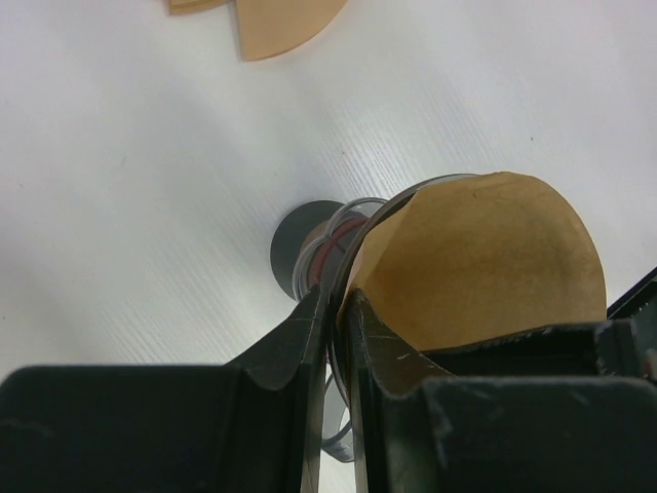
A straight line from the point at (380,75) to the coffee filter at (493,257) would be 232 mm long.
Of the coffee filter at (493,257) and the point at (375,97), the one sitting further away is the point at (375,97).
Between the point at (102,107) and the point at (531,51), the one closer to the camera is the point at (102,107).
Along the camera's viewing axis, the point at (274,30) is 306 mm out.
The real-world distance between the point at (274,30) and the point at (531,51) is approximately 244 mm.
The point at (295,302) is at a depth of 342 mm.
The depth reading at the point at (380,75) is 340 mm.
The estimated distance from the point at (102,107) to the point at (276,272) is 177 mm.
